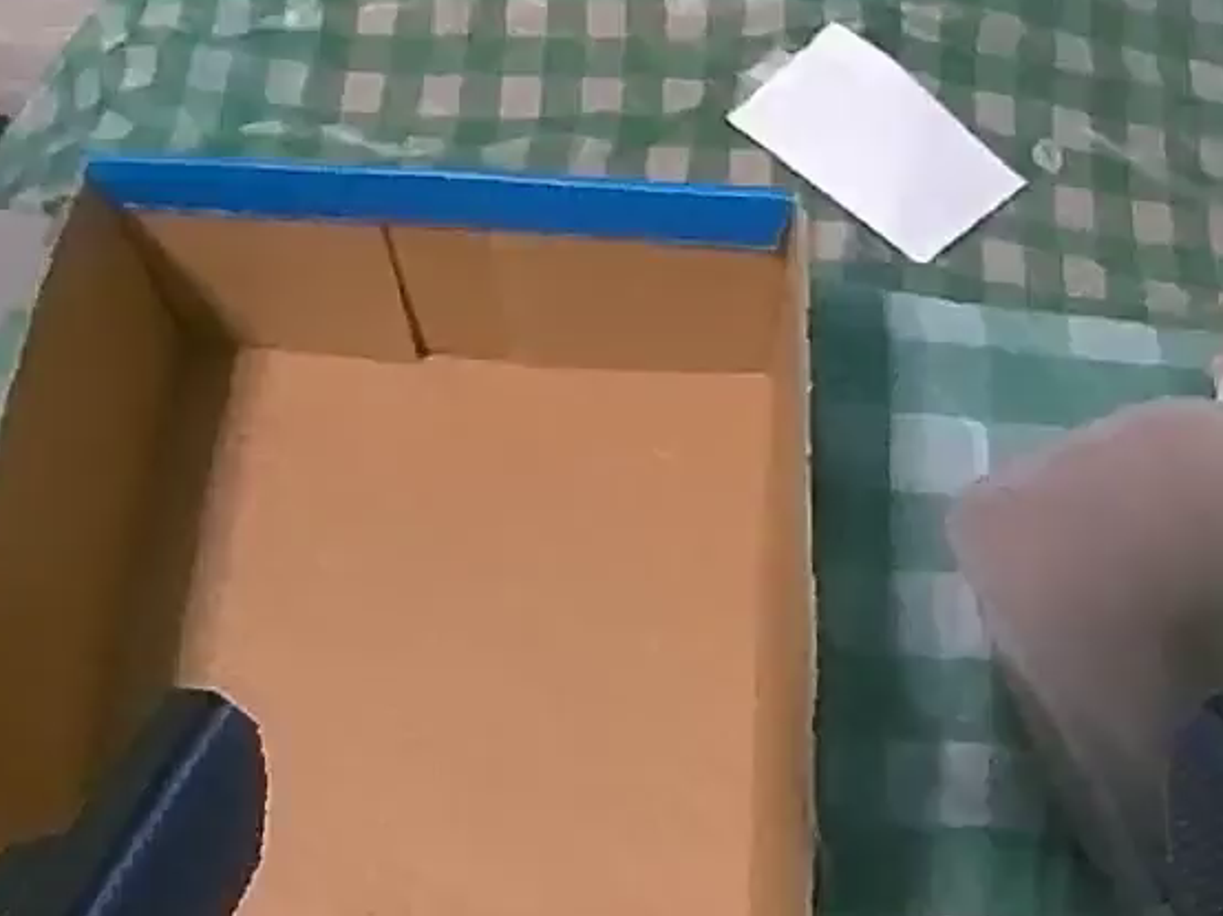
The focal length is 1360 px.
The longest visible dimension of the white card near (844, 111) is 18.2 cm.
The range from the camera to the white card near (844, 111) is 96.3 cm.
